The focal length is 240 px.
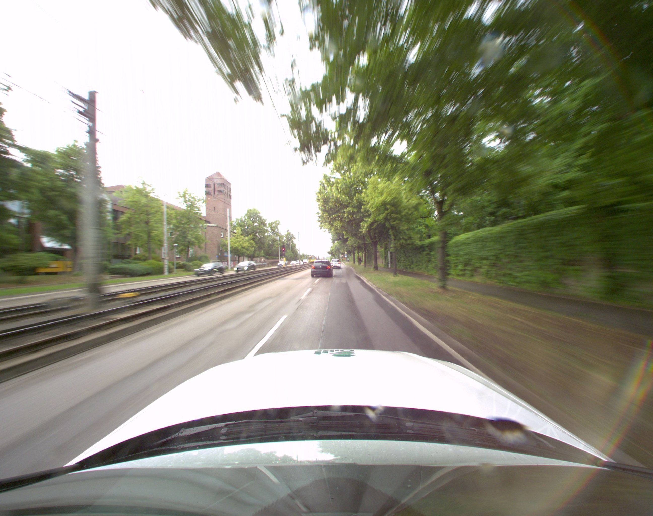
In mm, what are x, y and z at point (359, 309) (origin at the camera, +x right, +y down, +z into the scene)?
(836, 1528, 7144)

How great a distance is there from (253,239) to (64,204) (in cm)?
4236

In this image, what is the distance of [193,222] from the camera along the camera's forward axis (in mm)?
42444

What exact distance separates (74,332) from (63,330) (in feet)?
4.60

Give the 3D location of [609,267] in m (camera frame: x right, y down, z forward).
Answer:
(7.59, 0.29, 6.67)

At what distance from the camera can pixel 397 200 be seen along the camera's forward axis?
51.2 feet

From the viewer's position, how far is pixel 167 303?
927 cm

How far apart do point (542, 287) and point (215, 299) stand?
1171 centimetres

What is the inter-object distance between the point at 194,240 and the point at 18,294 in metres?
27.6

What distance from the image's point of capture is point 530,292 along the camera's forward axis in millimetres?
8441

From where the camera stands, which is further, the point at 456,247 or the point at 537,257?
the point at 456,247

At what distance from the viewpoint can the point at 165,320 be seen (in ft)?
20.5

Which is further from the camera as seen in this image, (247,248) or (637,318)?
(247,248)

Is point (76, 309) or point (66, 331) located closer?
point (66, 331)

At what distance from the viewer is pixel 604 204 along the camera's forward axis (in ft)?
21.8

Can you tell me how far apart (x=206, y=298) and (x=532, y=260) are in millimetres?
12122

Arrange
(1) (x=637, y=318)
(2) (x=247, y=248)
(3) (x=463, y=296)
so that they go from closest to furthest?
(1) (x=637, y=318)
(3) (x=463, y=296)
(2) (x=247, y=248)

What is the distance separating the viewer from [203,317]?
662 centimetres

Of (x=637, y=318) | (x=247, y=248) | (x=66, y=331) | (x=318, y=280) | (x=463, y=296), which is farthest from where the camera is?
(x=247, y=248)

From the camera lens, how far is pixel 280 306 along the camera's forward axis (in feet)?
25.6

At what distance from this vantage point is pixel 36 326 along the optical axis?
5625 millimetres

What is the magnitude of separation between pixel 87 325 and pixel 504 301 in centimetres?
1137

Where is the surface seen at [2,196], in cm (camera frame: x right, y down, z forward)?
(-2256, -407, 1679)
